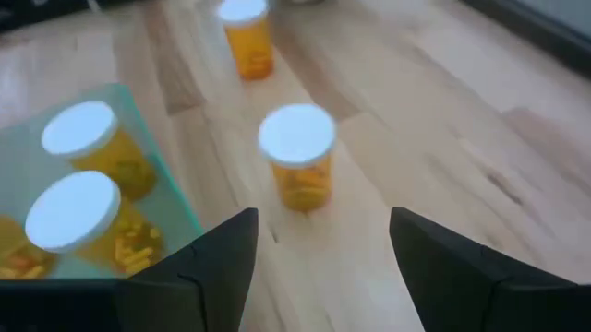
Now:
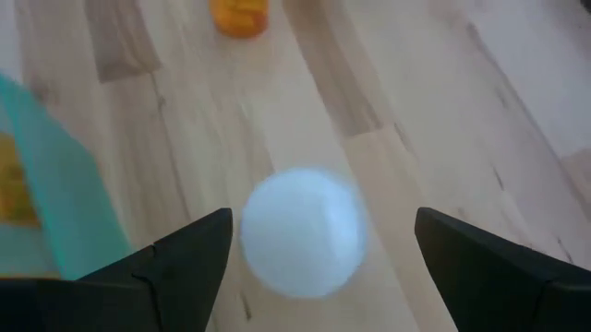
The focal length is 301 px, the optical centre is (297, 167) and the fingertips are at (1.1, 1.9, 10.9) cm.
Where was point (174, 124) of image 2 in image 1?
[217, 132]
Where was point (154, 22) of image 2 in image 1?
[200, 79]
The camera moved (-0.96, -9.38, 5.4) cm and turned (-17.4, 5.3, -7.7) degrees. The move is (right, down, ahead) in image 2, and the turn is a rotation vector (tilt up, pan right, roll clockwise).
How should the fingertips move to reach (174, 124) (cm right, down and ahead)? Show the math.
Same point in image 1: (217, 132)
Lens distortion: small
With the camera's turn undone = (217, 132) rotated by (17.4, -5.3, 7.7) degrees = (190, 16)
Shift in y = 16 − 124 = -108 px
Pixels from centre = 16 − 167 = -151 px
Depth = (focal length × move down − pixels from centre × move ahead) / shift = (301 × (-9.38) − (-151) × 5.4) / (-108) = (-2823.38 − (-815.4)) / (-108) = -2007.98 / (-108) = 18.6 cm
Right of the camera = (x − centre x) × depth / focal length = (174 − 297) × 18.6 / 301 = -7.6 cm
Down from the camera = (y − centre y) × depth / focal length = (124 − 167) × 18.6 / 301 = -2.7 cm
From the fingertips = (right, down, depth) − fingertips = (-7.6, -2.7, 18.6) − (1.1, 1.9, 10.9) = (-8.7, -4.6, 7.7) cm
Between the fingers? no
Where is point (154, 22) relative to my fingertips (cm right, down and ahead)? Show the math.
Same point in image 1: (200, 79)
Lens distortion: small
With the camera's turn undone = (200, 79) rotated by (17.4, -5.3, 7.7) degrees = (171, -57)
Shift in y = -57 − 22 = -79 px
Pixels from centre = -57 − 167 = -224 px
Depth = (focal length × move down − pixels from centre × move ahead) / shift = (301 × (-9.38) − (-224) × 5.4) / (-79) = (-2823.38 − (-1209.6)) / (-79) = -1613.78 / (-79) = 20.4 cm
Right of the camera ≈ -9.8 cm
Down from the camera ≈ -10.0 cm
From the fingertips = (right, down, depth) − fingertips = (-9.8, -10.0, 20.4) − (1.1, 1.9, 10.9) = (-10.9, -11.9, 9.5) cm
Between the fingers? no
